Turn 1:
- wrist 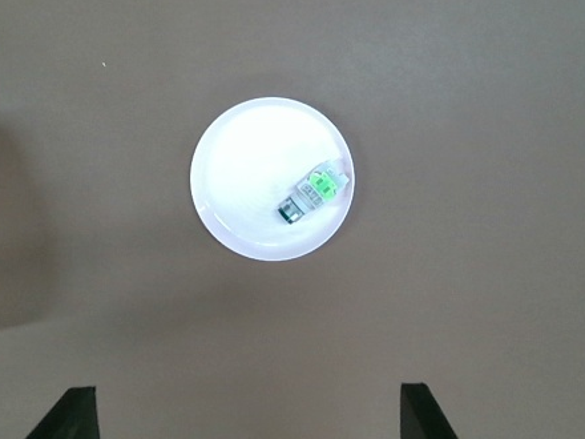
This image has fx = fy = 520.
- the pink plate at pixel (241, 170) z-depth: 59 cm
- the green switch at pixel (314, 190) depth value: 57 cm
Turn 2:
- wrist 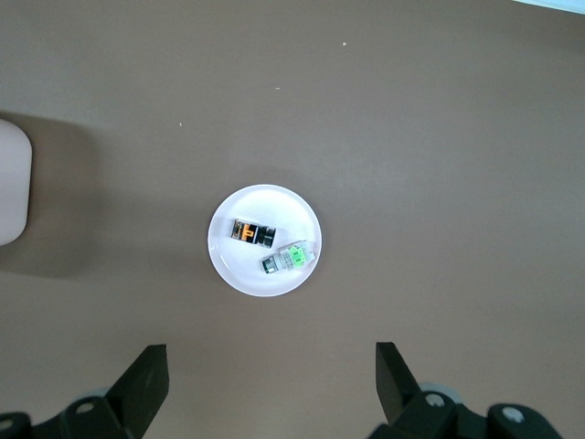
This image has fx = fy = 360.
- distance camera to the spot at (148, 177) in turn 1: 60 cm
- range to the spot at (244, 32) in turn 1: 57 cm
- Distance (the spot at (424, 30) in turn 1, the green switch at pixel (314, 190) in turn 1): 22 cm
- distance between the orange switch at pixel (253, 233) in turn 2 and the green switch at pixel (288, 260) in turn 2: 7 cm
